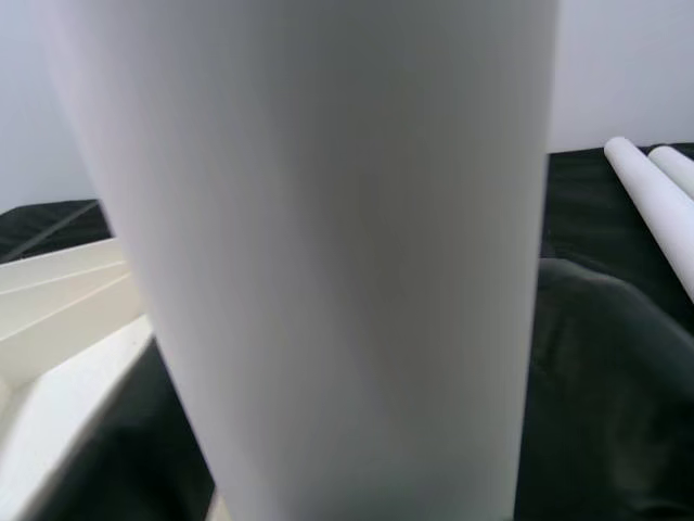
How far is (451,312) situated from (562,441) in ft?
0.116

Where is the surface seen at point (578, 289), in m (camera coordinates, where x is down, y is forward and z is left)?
(0.006, 0.070, -0.037)

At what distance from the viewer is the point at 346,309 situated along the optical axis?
54 mm

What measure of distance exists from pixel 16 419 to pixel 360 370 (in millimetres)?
338

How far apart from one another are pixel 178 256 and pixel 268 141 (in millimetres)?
20

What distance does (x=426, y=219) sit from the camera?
0.051 metres

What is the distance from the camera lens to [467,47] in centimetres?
4.7

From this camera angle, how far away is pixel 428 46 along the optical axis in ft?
0.144

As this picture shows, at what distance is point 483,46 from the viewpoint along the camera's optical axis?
4.9cm

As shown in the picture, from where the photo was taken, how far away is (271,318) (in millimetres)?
55

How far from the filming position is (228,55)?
4.3 cm

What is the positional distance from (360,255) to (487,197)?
0.059 feet

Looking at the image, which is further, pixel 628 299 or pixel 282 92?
pixel 628 299

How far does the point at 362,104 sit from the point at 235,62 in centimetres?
1.3

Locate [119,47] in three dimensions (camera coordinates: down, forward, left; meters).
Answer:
(-0.022, 0.046, 0.024)

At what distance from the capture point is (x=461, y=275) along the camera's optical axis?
5.5cm

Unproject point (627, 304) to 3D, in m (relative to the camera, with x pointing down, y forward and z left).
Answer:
(0.008, 0.066, -0.042)

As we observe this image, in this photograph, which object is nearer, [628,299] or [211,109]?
[211,109]

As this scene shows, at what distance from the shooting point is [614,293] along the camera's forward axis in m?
0.067
